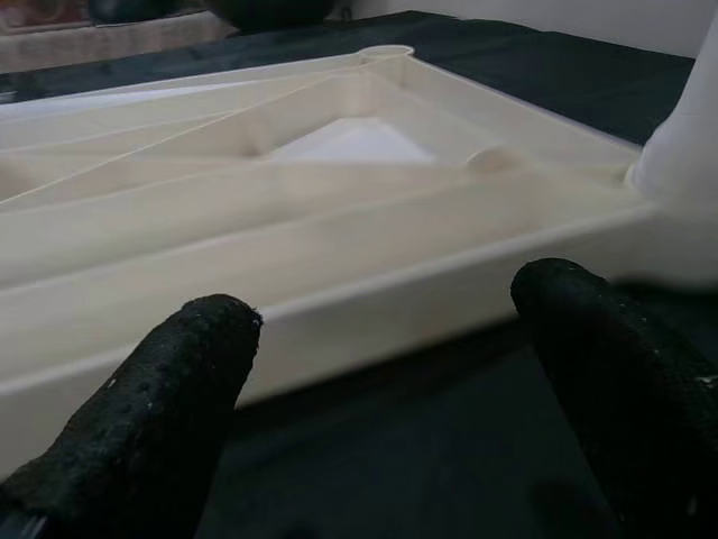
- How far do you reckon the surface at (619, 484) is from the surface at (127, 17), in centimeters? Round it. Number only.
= 115
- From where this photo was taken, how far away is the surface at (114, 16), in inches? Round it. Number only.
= 37
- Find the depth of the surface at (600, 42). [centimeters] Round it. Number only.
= 54
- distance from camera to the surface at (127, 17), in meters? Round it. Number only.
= 0.94
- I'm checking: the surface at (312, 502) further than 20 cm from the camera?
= No.
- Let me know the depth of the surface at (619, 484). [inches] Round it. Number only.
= 3
